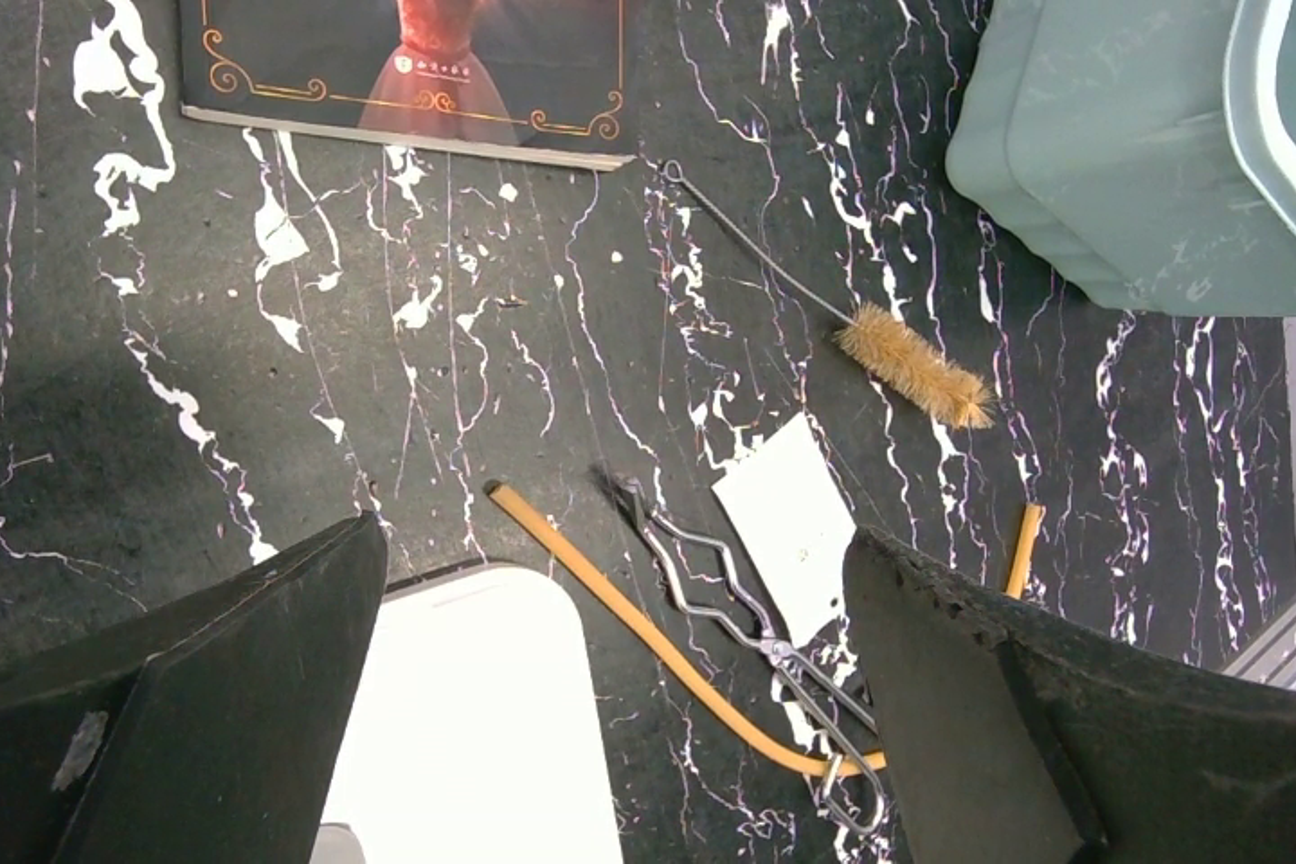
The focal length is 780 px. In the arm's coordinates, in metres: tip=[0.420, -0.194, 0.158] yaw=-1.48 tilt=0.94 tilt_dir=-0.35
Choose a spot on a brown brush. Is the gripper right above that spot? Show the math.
Brown brush: pixel (879, 342)
Where the gripper would land: (408, 467)
Gap right in the image ~ 0.208 m
Gap up in the image ~ 0.050 m
Image right, in the arm's axes = (cos(yaw), sin(yaw)) = (cos(-1.48), sin(-1.48)) = (0.091, -0.996)
Image up, in the arm's axes = (-sin(yaw), cos(yaw)) = (0.996, 0.091)
Move = gap right * image right + gap up * image up = 0.208 * (0.091, -0.996) + 0.050 * (0.996, 0.091) = (0.069, -0.203) m
Target = tip + move = (0.420, -0.194) + (0.069, -0.203) = (0.489, -0.397) m
Length of the move = sqrt(0.069**2 + (-0.203)**2) = 0.214 m
Lined up (within 0.02 m)? 0.214 >= 0.02, so no
